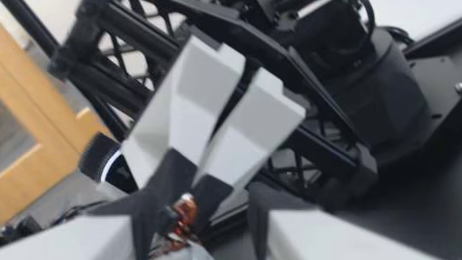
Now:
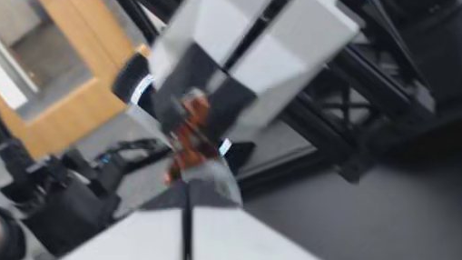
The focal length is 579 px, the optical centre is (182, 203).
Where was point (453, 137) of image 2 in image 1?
[393, 175]
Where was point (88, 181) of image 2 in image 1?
hidden
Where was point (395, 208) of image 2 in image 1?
hidden
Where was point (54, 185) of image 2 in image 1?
hidden
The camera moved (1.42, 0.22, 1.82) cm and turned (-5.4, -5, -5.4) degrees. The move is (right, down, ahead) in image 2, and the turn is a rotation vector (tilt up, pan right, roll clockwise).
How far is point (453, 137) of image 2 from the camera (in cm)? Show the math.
Same point in image 1: (393, 175)
Lens distortion: small
Corrected for the turn = (393, 175) rotated by (5.4, 5, 5.4) degrees = (459, 141)
Parallax in x = 459 - 453 = 6 px, too small to triangulate
Depth ≈ 53.9 cm
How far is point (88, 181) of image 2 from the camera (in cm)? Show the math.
Same point in image 1: hidden, so can't triangulate
Depth ≈ 90.9 cm
